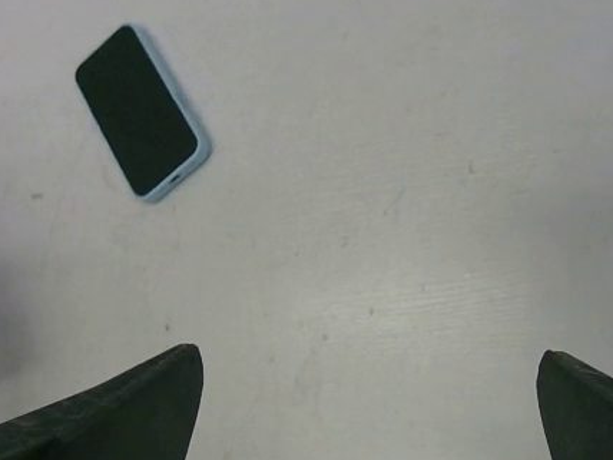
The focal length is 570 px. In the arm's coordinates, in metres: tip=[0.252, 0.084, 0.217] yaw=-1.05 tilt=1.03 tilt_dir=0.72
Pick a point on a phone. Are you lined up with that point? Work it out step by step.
Phone: at (159, 144)
Going straight down, the gripper lands at: (482, 363)
Gap right in the picture ≈ -0.244 m
Gap up in the picture ≈ 0.170 m
Picture right, in the arm's axes = (cos(yaw), sin(yaw)) = (cos(-1.05), sin(-1.05)) = (0.498, -0.867)
Picture up, in the arm's axes = (-sin(yaw), cos(yaw)) = (0.867, 0.498)
Move = gap right × picture right + gap up × picture up = -0.244 × (0.498, -0.867) + 0.170 × (0.867, 0.498) = (0.026, 0.296) m
Goal = tip + move = (0.252, 0.084) + (0.026, 0.296) = (0.278, 0.380) m
Distance to move = √(0.026² + 0.296²) = 0.297 m
Lined up (within 0.02 m)? 0.297 ≥ 0.02, so no
